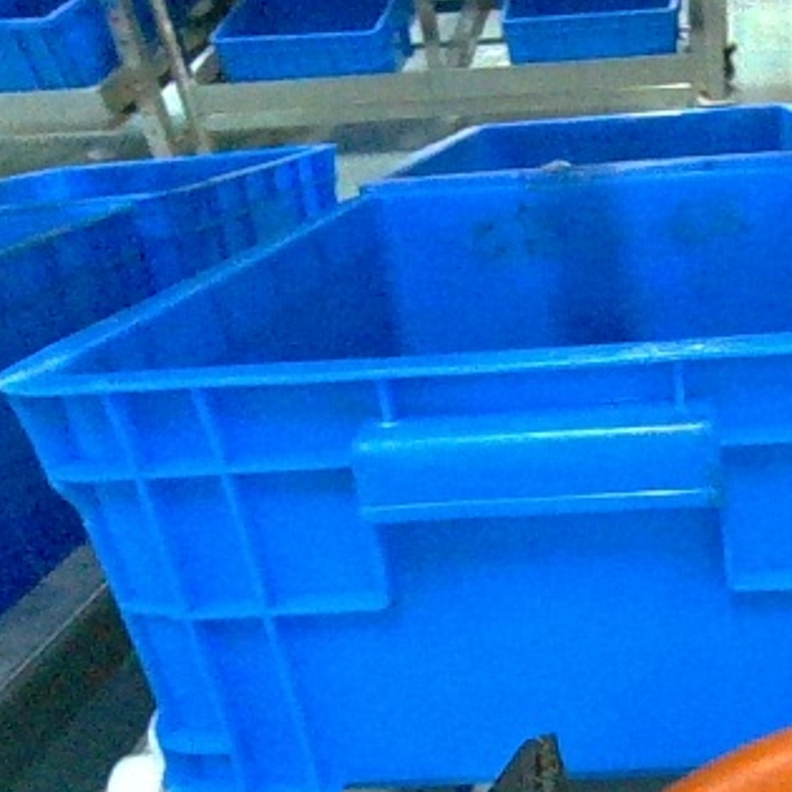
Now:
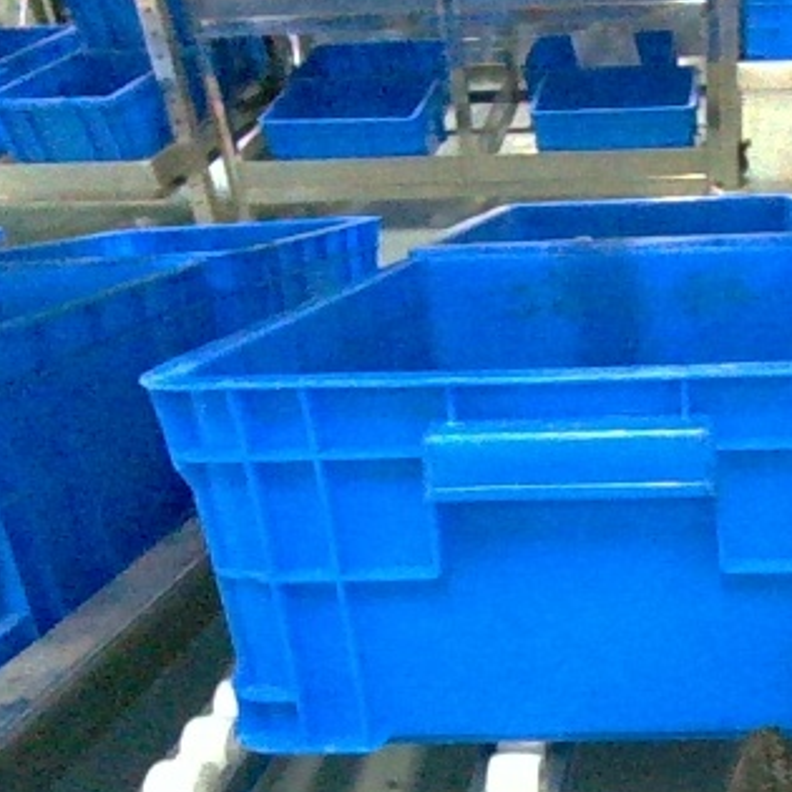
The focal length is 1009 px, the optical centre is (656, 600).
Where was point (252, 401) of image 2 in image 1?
[139, 404]
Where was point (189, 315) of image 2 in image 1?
[114, 270]
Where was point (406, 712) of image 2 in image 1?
[363, 756]
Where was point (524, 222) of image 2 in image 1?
[494, 146]
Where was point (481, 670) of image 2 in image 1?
[447, 709]
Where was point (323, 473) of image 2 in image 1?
[234, 490]
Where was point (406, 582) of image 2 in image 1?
[349, 612]
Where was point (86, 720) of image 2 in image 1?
out of view
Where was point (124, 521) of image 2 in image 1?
[45, 517]
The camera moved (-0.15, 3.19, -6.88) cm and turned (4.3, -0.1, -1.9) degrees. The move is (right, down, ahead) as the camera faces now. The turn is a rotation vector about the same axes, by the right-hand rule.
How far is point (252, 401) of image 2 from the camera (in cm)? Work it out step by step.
Same point in image 1: (139, 404)
Lens distortion: small
Corrected for the turn = (139, 404) rotated by (-4.3, 0.1, 1.9) degrees = (153, 465)
Disparity in x = 153 − 252 = -99 px
Pixels from centre = 153 − 656 = -503 px
Depth = (focal length × move right − pixels from centre × move ahead) ÷ disparity = (1009 × (-0.15) − (-503) × (-6.88)) ÷ (-99) = (-151.35 − 3460.64) ÷ (-99) = -3611.99 ÷ (-99) = 36.5 cm
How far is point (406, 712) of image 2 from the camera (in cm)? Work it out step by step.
Same point in image 1: (363, 756)
Lens distortion: small
Corrected for the turn = (363, 756) rotated by (-4.3, 0.1, 1.9) degrees = (354, 824)
Disparity in y = 824 − 712 = 112 px
Pixels from centre = 824 − 600 = 224 px
Depth = (focal length × move down − pixels from centre × move ahead) ÷ disparity = (1009 × 3.19 − 224 × (-6.88)) ÷ 112 = (3218.71 − (-1541.12)) ÷ 112 = 4759.83 ÷ 112 = 42.5 cm
